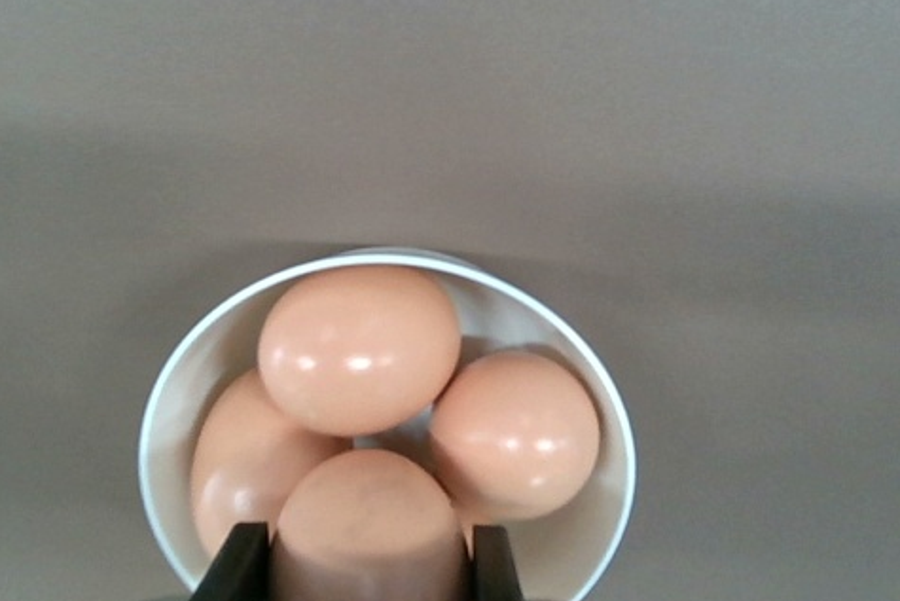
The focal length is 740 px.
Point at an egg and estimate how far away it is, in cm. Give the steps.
Location: (360, 342)
Endpoints: (258, 350), (459, 350)
Size in pixels = 459 − 258 = 201 px
True size ≈ 4.9 cm
Distance = focal length × true size / size in pixels = 740 × 4.9 / 201 = 18.0 cm
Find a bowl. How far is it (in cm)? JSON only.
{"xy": [565, 546], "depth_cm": 19.4}
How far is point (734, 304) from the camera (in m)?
0.21
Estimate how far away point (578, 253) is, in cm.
20.3
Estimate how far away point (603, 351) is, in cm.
21.3
